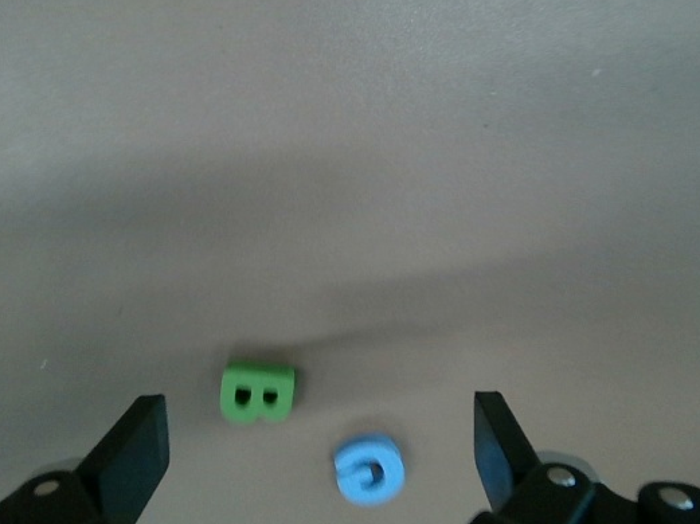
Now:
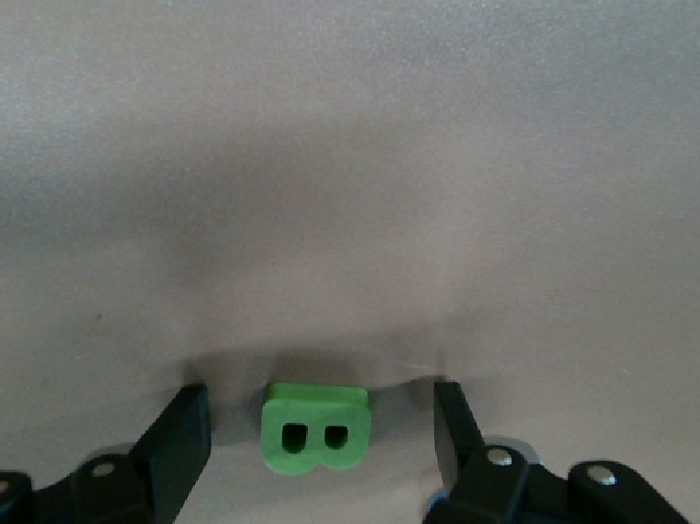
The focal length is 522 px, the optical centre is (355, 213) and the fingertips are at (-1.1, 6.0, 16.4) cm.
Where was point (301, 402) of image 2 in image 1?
[248, 372]
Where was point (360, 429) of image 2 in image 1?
[286, 393]
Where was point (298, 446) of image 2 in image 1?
[245, 403]
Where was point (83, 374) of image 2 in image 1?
[108, 348]
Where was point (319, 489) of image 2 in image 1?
[259, 435]
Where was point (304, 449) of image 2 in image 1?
[249, 406]
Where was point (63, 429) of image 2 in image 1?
[92, 387]
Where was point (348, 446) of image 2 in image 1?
[278, 406]
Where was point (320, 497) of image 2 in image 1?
[259, 441]
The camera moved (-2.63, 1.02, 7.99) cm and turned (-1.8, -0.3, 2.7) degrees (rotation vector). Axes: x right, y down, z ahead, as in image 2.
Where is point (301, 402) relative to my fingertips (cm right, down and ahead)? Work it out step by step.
Same point in image 1: (248, 372)
Lens distortion: small
Corrected for the turn = (248, 372) rotated by (1.8, 0.3, -2.7) degrees = (259, 359)
Shift in y = 359 − 402 = -43 px
Pixels from centre = 359 − 213 = 146 px
Depth = (focal length × move down − pixels from centre × move ahead) ÷ shift = (522 × 1.02 − 146 × 7.99) ÷ (-43) = (532.44 − 1166.54) ÷ (-43) = -634.1 ÷ (-43) = 14.7 cm
Right of the camera = (x − centre x) × depth ÷ focal length = (301 − 355) × 14.7 ÷ 522 = -1.5 cm
Down from the camera = (y − centre y) × depth ÷ focal length = (402 − 213) × 14.7 ÷ 522 = 5.3 cm
From the fingertips = (right, down, depth) − fingertips = (-1.5, 5.3, 14.7) − (-1.1, 6.0, 16.4) = (-0.4, -0.7, -1.7) cm
Is that point where the fingertips would close? yes
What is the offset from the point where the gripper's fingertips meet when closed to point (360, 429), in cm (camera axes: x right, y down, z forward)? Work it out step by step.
Same point in image 1: (286, 393)
Lens distortion: small
Corrected for the turn = (286, 393) rotated by (1.8, 0.3, -2.7) degrees = (298, 378)
Shift in x = 298 − 360 = -62 px
Pixels from centre = 298 − 355 = -57 px
Depth = (focal length × move right − pixels from centre × move ahead) ÷ shift = (522 × (-2.63) − (-57) × 7.99) ÷ (-62) = (-1372.86 − (-455.43)) ÷ (-62) = -917.43 ÷ (-62) = 14.8 cm
Right of the camera = (x − centre x) × depth ÷ focal length = (360 − 355) × 14.8 ÷ 522 = 0.1 cm
Down from the camera = (y − centre y) × depth ÷ focal length = (429 − 213) × 14.8 ÷ 522 = 6.1 cm
From the fingertips = (right, down, depth) − fingertips = (0.1, 6.1, 14.8) − (-1.1, 6.0, 16.4) = (1.2, 0.1, -1.6) cm
Is that point where the fingertips would close? yes
